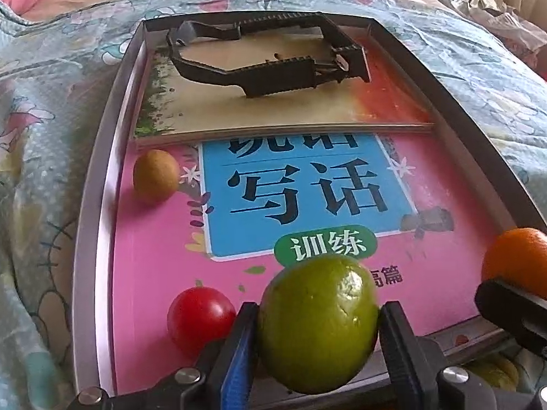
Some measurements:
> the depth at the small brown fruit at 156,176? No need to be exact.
About 15 centimetres
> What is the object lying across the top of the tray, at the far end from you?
A black plastic clip or strap
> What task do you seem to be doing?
You seem to be picking up or placing a round green fruit with your gripper.
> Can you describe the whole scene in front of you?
A shallow tray with a metallic-looking rim sits on a pale blue patterned cloth, holding books, one of them pink with Chinese writing on its cover. Small round items, one red and one brown, rest on the pink book, and a black plastic object lies at the far end. In the foreground, black gripper fingers are around a green fruit, with an orange fruit at the right edge.
